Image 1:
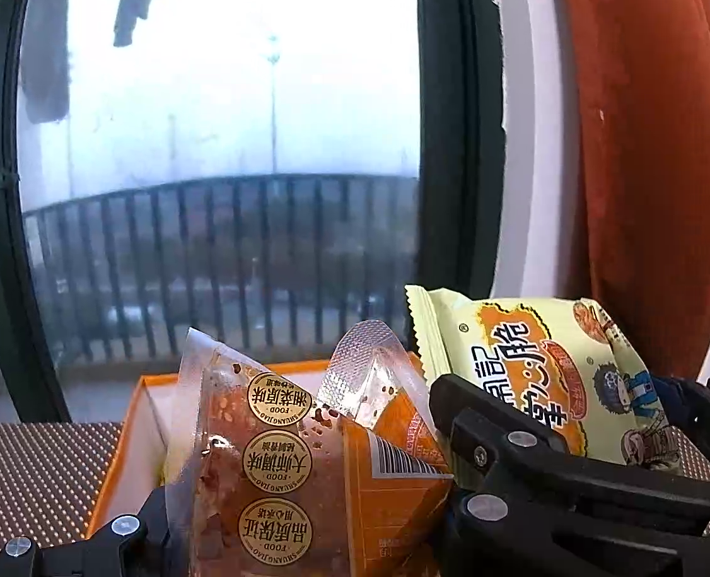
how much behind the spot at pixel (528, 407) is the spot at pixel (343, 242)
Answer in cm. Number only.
54.7
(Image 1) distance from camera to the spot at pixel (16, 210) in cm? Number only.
47.0
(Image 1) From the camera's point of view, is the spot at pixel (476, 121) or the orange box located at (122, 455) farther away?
spot at pixel (476, 121)
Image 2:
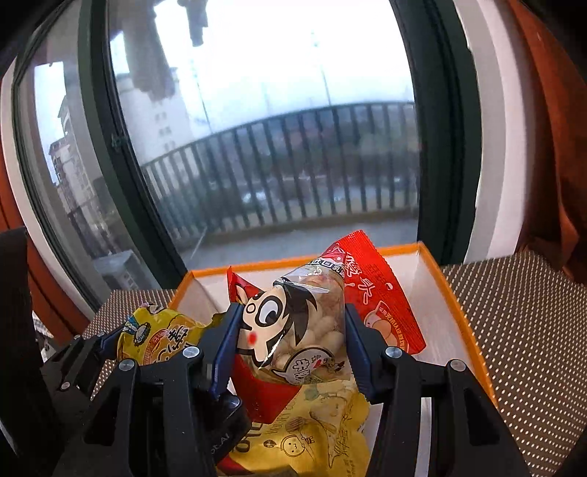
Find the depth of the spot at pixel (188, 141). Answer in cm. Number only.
44.9
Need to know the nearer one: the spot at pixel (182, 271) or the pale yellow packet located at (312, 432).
pale yellow packet located at (312, 432)
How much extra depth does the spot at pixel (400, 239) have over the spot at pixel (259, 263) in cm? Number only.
28.2
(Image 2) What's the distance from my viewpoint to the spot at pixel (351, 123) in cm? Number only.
40.0
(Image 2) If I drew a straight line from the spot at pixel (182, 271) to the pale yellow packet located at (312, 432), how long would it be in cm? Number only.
68.3
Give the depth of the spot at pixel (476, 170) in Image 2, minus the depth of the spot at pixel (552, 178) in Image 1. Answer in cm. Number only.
-21.9
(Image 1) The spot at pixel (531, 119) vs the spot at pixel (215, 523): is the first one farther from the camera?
Yes.
